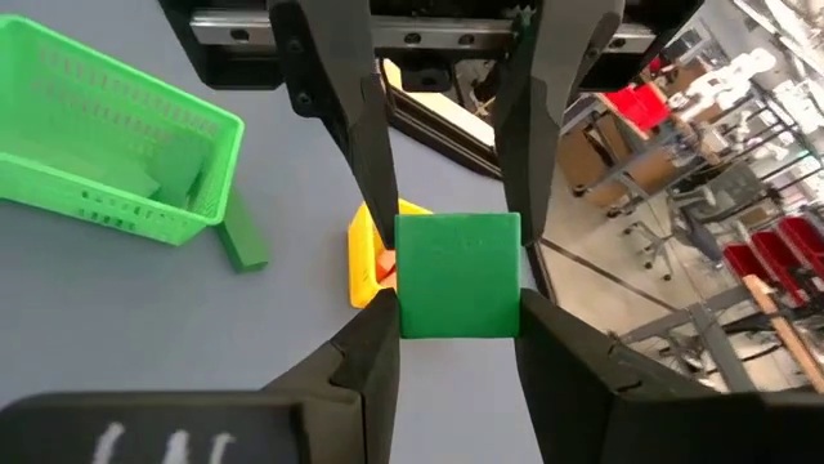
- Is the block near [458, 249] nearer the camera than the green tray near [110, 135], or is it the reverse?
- the block
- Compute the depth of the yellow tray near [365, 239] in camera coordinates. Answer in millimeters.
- approx. 372 mm
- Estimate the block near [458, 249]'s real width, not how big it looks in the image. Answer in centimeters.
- approx. 2.8 cm
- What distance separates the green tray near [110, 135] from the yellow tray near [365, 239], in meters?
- approx. 0.206 m
